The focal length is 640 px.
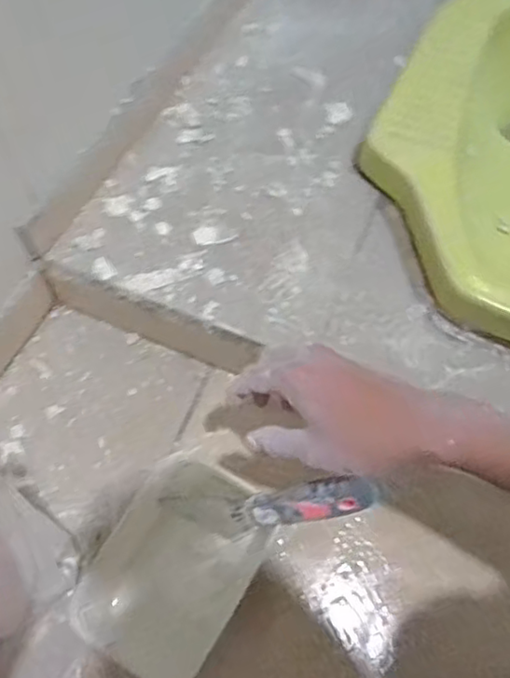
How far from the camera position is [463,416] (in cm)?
39.7

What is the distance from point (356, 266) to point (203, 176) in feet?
0.63

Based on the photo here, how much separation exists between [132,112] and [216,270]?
0.687ft

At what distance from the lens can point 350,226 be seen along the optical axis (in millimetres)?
658

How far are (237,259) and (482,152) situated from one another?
0.36 m

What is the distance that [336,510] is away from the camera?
0.49 m

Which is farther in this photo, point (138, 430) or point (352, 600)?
point (138, 430)

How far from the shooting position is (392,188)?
65.8cm

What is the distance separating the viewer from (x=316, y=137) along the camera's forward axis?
710 millimetres

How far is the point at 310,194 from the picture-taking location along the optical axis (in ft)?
2.21

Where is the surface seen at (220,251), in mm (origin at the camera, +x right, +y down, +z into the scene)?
(-35, -88, 648)

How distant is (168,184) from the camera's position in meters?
0.67

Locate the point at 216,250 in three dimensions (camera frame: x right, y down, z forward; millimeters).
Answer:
(-39, -90, 649)

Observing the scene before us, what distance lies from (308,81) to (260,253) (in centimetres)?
24.2

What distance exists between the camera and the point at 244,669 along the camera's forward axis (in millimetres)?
569

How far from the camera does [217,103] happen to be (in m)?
0.72

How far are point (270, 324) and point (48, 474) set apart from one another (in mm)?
266

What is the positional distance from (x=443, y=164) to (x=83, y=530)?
504 millimetres

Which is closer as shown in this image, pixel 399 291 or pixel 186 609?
pixel 186 609

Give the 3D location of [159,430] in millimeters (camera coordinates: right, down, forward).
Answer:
(-98, 94, 651)

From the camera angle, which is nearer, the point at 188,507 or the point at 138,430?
the point at 188,507
